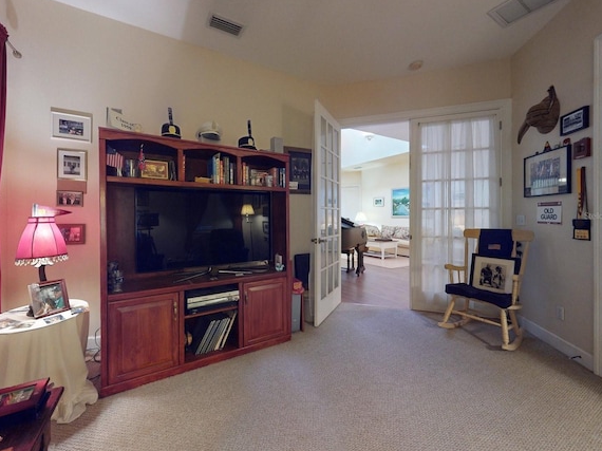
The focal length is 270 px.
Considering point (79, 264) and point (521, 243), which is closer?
point (79, 264)

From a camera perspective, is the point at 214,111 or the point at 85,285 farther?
the point at 214,111

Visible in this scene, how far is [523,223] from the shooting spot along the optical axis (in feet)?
9.61

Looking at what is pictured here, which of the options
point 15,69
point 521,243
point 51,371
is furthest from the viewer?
point 521,243

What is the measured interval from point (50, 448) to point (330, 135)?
3282mm

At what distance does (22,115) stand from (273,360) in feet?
9.03

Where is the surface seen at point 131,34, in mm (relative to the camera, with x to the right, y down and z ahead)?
(-1542, -1733, 2285)

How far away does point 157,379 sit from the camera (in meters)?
1.93

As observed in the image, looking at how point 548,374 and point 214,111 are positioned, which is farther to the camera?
point 214,111

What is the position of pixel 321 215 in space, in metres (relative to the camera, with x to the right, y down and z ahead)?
(0.21, -0.11, 2.94)

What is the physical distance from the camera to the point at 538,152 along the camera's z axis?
269 cm

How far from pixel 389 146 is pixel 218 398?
281 inches

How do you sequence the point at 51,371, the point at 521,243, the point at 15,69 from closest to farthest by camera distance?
1. the point at 51,371
2. the point at 15,69
3. the point at 521,243

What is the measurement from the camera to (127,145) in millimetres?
2045

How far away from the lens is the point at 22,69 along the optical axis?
6.27 feet

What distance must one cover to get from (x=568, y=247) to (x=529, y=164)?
0.88 m

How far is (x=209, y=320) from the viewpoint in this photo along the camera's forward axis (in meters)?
2.26

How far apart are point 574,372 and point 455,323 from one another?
34.3 inches

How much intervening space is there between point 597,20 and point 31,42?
14.1ft

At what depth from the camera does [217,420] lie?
1.58m

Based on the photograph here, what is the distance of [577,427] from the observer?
65.1 inches

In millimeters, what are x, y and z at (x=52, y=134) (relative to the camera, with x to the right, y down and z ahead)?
(-2010, -733, 2026)

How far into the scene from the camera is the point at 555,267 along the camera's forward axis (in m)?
2.57
